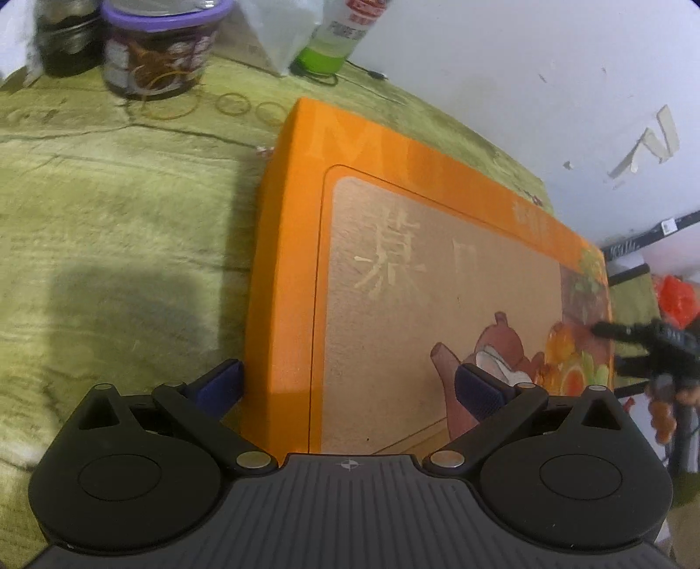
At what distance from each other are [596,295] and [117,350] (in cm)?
39.7

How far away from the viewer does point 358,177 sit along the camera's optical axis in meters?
0.159

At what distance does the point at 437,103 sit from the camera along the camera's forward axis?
1.292ft

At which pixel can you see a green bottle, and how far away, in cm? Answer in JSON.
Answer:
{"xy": [337, 39], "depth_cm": 24.6}

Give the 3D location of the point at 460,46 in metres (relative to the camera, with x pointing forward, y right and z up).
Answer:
(0.301, 0.131, 0.290)

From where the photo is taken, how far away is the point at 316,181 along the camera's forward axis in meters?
0.147

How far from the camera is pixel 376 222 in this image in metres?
0.157

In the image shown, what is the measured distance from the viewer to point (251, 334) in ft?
0.464

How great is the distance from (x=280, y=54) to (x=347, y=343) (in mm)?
262

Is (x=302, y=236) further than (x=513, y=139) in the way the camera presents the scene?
No

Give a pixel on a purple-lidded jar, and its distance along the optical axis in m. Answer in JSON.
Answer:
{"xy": [158, 47], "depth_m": 0.146}

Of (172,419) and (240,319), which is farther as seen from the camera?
(240,319)

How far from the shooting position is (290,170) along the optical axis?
14.2cm

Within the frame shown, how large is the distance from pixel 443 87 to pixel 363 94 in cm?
12.8

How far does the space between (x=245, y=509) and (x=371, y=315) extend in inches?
4.18

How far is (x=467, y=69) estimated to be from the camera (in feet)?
1.094

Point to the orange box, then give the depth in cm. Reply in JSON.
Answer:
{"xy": [393, 285], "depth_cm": 15.4}

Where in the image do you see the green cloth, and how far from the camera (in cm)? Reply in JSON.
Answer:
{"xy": [109, 218], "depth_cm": 15.6}

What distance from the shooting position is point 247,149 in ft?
0.729

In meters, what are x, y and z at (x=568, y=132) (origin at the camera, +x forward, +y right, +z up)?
(0.412, 0.361, 0.258)

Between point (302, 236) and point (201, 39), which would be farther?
point (201, 39)
